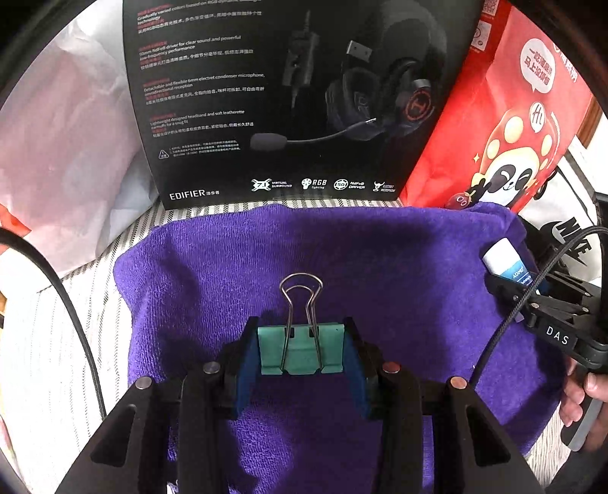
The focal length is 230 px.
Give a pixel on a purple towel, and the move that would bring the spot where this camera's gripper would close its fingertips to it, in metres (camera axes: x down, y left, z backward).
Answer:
(380, 274), offset (-0.027, -0.055, -0.022)

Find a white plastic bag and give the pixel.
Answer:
[65, 144]

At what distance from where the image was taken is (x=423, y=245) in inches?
6.42

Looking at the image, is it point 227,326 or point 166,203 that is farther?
point 166,203

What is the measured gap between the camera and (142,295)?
95mm

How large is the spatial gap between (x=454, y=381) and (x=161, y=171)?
19.5 cm

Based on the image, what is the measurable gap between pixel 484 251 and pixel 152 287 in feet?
0.89

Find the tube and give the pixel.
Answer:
[505,260]

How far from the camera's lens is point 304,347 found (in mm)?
106

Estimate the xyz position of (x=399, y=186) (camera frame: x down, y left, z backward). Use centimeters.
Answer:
(-6.8, -9.0, -18.7)

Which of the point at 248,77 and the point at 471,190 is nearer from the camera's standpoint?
the point at 248,77

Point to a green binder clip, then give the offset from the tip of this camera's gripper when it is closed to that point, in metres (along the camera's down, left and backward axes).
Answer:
[301, 353], offset (0.009, -0.001, 0.024)

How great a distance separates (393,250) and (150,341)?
0.520 feet

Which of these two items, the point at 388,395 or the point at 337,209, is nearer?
the point at 388,395

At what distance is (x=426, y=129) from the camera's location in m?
0.14

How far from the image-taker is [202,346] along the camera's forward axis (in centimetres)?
10.9

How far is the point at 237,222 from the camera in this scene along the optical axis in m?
0.12

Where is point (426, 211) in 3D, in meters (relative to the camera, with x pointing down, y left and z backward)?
(-0.037, -0.093, -0.150)

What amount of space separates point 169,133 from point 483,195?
26.9cm

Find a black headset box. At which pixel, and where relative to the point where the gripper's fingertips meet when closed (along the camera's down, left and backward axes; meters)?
(289,99), offset (-0.129, 0.006, 0.020)

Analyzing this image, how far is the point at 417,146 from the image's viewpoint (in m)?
0.15

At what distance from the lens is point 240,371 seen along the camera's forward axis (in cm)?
7.3
